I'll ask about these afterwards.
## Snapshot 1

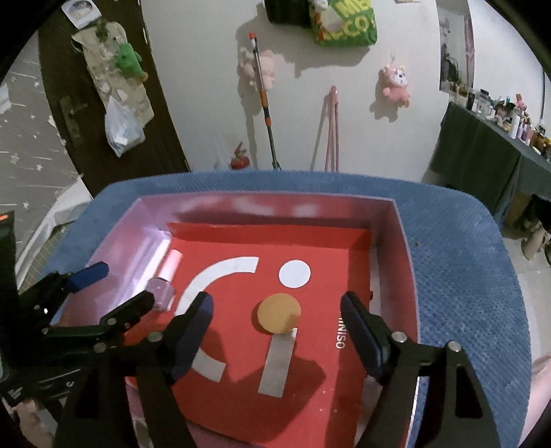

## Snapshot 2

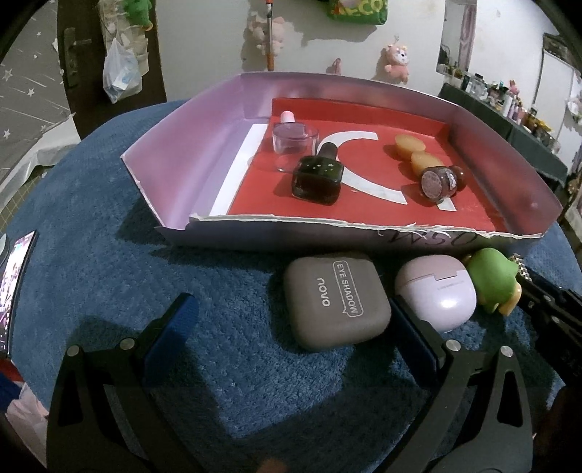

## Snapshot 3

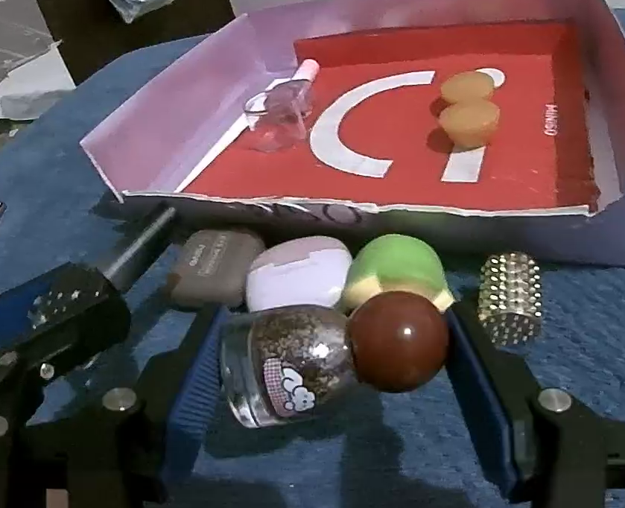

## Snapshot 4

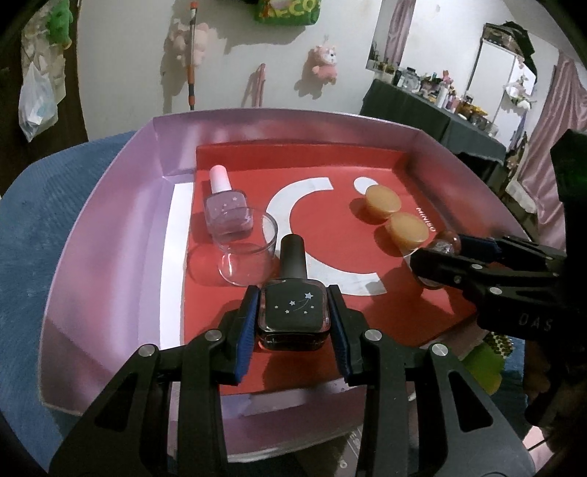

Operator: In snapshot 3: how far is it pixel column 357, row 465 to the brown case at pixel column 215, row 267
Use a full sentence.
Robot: The distance separating pixel column 357, row 465 and the brown case at pixel column 215, row 267 is roughly 12.0 centimetres.
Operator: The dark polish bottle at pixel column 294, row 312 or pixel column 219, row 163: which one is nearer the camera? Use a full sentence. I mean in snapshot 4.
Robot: The nearer to the camera, of the dark polish bottle at pixel column 294, row 312 and pixel column 219, row 163, is the dark polish bottle at pixel column 294, row 312.
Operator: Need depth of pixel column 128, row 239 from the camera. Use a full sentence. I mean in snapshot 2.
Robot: The camera depth at pixel column 128, row 239 is 13.9 centimetres.
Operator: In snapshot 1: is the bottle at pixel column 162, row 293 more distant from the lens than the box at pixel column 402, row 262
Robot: yes
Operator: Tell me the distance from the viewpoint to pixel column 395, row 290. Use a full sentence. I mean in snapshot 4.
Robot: From where the picture was taken, pixel column 395, row 290 is about 15.4 centimetres away.
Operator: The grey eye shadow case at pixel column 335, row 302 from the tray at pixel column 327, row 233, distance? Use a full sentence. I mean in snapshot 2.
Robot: The Euclidean distance from the grey eye shadow case at pixel column 335, row 302 to the tray at pixel column 327, row 233 measures 3.2 centimetres.
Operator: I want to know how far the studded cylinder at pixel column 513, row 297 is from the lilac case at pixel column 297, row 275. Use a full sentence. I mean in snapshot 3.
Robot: The straight-line distance between the studded cylinder at pixel column 513, row 297 and the lilac case at pixel column 297, row 275 is 8.9 centimetres.
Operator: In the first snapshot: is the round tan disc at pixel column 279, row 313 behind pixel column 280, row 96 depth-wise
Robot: no
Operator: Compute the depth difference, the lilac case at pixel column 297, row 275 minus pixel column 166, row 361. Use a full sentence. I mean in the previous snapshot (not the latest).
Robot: The depth gap between pixel column 166, row 361 and the farther lilac case at pixel column 297, row 275 is 10.1 centimetres.
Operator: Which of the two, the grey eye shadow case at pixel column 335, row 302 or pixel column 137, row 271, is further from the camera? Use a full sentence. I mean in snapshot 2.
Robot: Depth comparison of the grey eye shadow case at pixel column 335, row 302 and pixel column 137, row 271: the farther is pixel column 137, row 271.
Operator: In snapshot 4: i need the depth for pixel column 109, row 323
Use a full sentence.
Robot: Along the camera's viewing axis, pixel column 109, row 323 is 8.1 centimetres out.
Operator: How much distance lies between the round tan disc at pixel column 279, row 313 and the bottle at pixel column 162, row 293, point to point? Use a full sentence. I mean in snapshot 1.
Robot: A straight line from the round tan disc at pixel column 279, row 313 to the bottle at pixel column 162, row 293 would be 13.1 centimetres long.
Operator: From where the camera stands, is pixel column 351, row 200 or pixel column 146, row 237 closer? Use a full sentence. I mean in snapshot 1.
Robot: From the camera's viewpoint, the closer of pixel column 351, row 200 and pixel column 146, row 237 is pixel column 351, row 200.
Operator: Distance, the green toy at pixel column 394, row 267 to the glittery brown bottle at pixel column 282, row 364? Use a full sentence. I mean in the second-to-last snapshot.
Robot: Taking depth into account, the green toy at pixel column 394, row 267 and the glittery brown bottle at pixel column 282, row 364 are 8.3 centimetres apart.
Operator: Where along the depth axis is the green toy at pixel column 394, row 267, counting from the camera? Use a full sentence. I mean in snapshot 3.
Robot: The camera sees the green toy at pixel column 394, row 267 at a depth of 17.4 centimetres.
